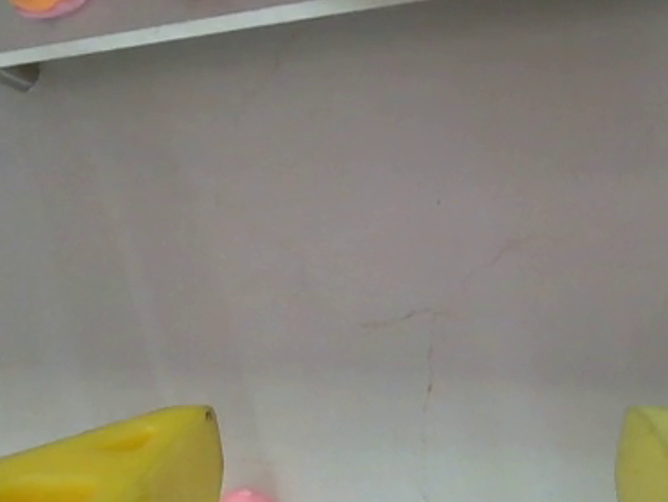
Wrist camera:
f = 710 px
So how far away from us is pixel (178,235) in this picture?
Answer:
15.6 inches
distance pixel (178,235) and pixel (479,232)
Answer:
6.6 inches
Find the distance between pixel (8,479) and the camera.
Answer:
3.1 inches
